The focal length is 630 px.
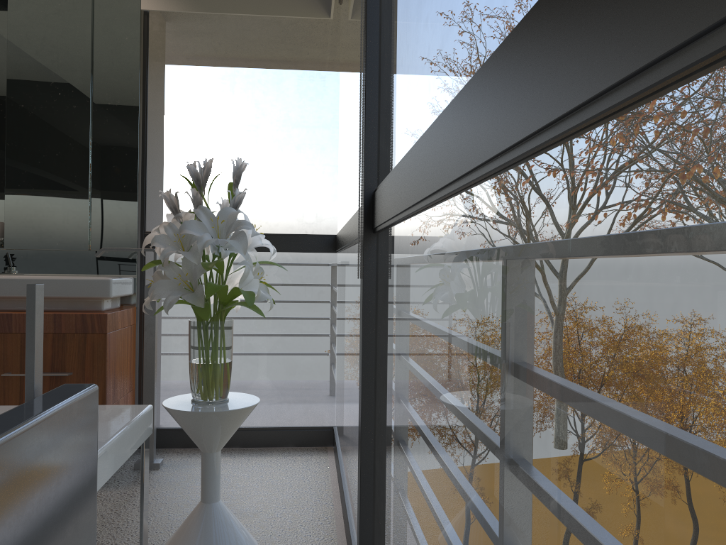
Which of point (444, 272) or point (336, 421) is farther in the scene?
point (336, 421)

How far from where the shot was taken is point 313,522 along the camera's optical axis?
225 cm

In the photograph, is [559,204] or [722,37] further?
[559,204]

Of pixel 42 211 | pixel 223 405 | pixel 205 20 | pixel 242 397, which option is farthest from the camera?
pixel 205 20

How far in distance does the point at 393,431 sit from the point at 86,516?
69.8 inches

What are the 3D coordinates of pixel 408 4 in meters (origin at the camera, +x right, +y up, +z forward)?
(0.13, 0.73, 1.75)

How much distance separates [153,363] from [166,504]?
2.19 feet

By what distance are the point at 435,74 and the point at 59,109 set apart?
2.21m

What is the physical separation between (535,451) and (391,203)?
2.56ft

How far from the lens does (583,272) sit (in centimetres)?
1669

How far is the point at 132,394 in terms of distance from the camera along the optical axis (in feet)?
9.97

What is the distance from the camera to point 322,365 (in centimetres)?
557

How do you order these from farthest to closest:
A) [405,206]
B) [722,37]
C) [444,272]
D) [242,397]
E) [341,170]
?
[341,170]
[242,397]
[444,272]
[405,206]
[722,37]

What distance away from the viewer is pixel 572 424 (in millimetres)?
1553

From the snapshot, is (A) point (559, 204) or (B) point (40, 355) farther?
(A) point (559, 204)

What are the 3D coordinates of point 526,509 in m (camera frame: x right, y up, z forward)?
(0.68, -1.02, 2.63)

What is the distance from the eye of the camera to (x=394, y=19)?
2.77m

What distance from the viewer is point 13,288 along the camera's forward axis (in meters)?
2.67

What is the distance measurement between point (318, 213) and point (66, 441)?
483 centimetres

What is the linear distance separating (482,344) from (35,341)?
6.91 ft

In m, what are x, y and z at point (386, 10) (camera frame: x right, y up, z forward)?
(0.11, 1.13, 2.78)

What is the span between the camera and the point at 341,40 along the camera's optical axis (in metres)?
4.92

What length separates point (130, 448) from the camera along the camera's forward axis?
1.62 metres
